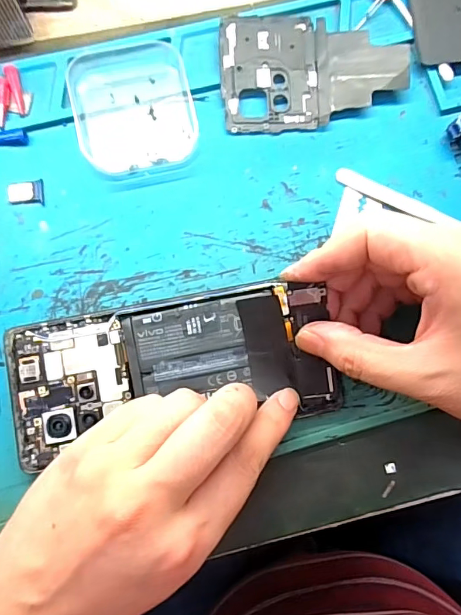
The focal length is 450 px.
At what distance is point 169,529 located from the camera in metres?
0.16

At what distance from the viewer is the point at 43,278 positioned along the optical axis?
249 mm

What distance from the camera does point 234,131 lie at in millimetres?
263

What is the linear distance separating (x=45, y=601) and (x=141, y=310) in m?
0.13

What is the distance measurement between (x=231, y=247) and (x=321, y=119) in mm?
91

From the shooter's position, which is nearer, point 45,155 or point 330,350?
point 330,350

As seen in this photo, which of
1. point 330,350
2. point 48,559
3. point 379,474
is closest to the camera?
point 48,559

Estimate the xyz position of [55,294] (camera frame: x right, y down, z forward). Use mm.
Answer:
(-93, -6, 247)

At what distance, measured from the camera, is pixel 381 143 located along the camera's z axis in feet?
0.87

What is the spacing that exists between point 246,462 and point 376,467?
0.08m

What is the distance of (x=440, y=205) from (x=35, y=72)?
23.9 centimetres

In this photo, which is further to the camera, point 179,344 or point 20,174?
point 20,174

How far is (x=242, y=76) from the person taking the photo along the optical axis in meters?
0.27

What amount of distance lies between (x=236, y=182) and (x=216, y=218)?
0.02 meters

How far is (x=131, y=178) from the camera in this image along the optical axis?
0.851 feet

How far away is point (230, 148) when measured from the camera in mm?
262

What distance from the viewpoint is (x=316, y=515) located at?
22.3 centimetres

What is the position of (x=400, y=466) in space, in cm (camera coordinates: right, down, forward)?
(9.0, 8.4, 22.6)

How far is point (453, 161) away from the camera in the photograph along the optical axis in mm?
261

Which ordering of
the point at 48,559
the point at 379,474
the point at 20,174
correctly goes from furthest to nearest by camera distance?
the point at 20,174 > the point at 379,474 > the point at 48,559

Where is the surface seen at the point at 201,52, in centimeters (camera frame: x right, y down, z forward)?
(-1.6, -14.4, 27.0)

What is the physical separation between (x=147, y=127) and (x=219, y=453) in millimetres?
186
